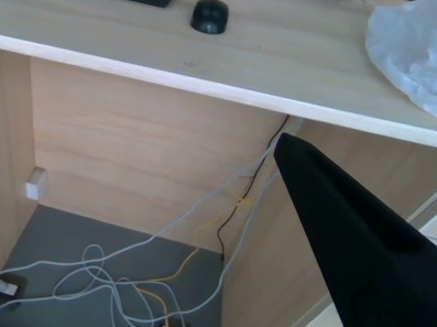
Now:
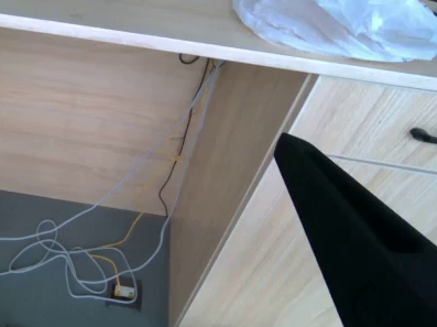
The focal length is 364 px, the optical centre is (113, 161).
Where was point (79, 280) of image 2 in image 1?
[125, 315]
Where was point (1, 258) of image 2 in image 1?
[46, 281]
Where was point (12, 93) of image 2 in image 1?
[76, 114]
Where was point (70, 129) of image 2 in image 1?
[131, 156]
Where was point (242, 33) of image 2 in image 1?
[393, 100]
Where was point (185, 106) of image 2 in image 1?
[261, 144]
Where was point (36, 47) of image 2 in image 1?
hidden
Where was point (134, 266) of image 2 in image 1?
[185, 308]
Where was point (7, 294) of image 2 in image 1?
[49, 321]
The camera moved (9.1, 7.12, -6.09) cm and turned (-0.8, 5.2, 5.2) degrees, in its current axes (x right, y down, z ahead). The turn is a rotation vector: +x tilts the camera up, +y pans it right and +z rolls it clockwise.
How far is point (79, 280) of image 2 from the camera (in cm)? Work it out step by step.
In image 1: (125, 315)
Lens distortion: small
With the camera's turn undone = (125, 315) rotated by (0.8, -5.2, -5.2) degrees = (106, 309)
Shift in y = 309 - 280 = 29 px
Pixels from centre = 309 - 161 = 148 px
Depth = (focal length * move down - pixels from centre * move ahead) / shift = (364 * 7.12 - 148 * (-6.09)) / 29 = (2591.68 - (-901.32)) / 29 = 3493 / 29 = 120.4 cm
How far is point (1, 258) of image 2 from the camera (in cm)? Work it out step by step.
In image 1: (46, 281)
Lens distortion: small
With the camera's turn undone = (46, 281) rotated by (0.8, -5.2, -5.2) degrees = (23, 285)
Shift in y = 285 - 258 = 27 px
Pixels from centre = 285 - 161 = 124 px
Depth = (focal length * move down - pixels from centre * move ahead) / shift = (364 * 7.12 - 124 * (-6.09)) / 27 = (2591.68 - (-755.16)) / 27 = 3346.84 / 27 = 124.0 cm
